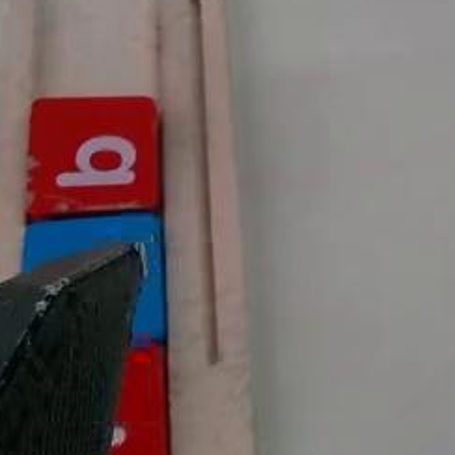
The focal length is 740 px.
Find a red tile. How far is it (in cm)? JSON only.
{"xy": [92, 146], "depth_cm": 17.6}
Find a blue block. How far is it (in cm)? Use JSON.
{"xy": [58, 239], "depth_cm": 16.6}
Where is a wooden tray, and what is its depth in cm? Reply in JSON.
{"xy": [112, 12], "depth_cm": 20.3}
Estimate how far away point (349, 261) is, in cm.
18.0
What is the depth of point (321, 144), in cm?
19.3
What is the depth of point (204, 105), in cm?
19.1
